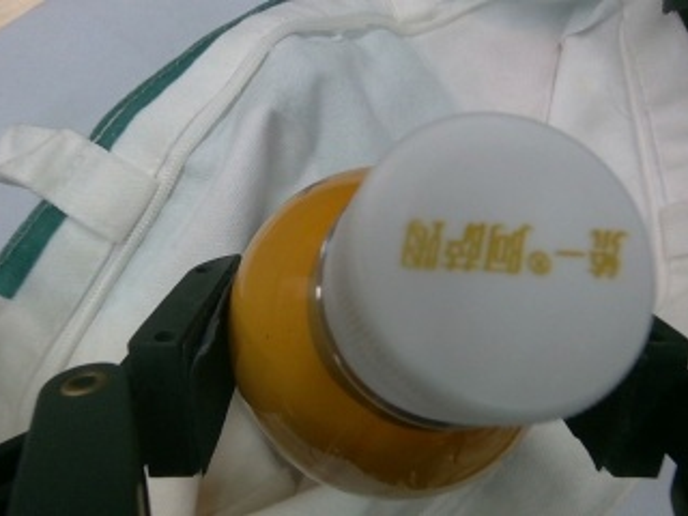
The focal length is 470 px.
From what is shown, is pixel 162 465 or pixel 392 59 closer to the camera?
pixel 162 465

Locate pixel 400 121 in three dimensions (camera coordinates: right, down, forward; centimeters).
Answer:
(2.3, -5.5, 18.8)

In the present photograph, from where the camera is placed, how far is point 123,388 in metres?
0.06

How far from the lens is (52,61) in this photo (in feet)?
0.84

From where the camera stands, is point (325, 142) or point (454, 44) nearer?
point (325, 142)

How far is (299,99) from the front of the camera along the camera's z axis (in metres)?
0.15

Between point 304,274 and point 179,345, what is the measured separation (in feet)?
0.07

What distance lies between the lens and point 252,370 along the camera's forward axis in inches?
3.05

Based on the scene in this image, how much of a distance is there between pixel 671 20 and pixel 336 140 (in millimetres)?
162

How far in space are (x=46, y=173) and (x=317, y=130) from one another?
0.09m

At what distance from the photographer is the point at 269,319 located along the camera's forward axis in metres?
0.07

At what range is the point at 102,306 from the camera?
0.483 feet

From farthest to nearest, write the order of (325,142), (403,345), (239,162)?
(325,142) → (239,162) → (403,345)

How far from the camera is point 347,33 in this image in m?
0.18

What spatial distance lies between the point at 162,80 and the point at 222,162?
45 millimetres

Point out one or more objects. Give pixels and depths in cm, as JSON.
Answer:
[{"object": "broad white cap", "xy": [491, 263], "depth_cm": 4.8}]

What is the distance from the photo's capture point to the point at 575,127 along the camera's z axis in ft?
0.75

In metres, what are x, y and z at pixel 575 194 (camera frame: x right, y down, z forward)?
(0.025, -0.007, 0.050)
